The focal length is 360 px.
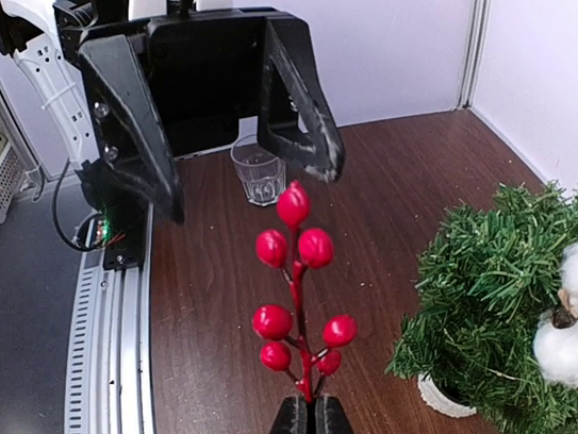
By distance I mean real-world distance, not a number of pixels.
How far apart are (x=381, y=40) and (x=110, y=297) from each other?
0.677 m

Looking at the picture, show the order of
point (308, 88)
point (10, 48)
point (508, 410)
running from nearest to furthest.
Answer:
point (308, 88), point (508, 410), point (10, 48)

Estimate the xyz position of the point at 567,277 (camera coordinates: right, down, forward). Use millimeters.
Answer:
(135, 29, 137)

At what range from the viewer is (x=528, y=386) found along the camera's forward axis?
0.580 ft

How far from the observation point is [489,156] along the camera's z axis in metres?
0.621

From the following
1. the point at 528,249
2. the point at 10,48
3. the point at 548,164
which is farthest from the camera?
the point at 548,164

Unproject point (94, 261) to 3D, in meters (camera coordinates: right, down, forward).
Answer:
(-0.315, 0.070, 0.523)

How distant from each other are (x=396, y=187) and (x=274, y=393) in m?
0.378

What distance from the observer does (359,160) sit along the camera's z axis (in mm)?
639

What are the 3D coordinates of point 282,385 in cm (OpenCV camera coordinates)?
(-0.8, 18.9, 37.6)

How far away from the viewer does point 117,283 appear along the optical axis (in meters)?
0.489

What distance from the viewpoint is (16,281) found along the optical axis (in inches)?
19.87

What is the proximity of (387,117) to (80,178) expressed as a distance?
25.81 inches

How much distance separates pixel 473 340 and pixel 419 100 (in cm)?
72.1

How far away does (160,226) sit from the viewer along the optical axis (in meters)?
0.567

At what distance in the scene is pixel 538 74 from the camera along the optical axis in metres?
0.539

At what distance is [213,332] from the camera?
0.430 meters

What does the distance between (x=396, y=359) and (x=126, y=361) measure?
0.341 meters

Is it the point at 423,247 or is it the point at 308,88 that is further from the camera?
the point at 423,247

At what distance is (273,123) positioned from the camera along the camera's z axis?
0.550ft

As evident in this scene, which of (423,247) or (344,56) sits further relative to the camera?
(344,56)

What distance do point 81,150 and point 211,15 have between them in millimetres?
379
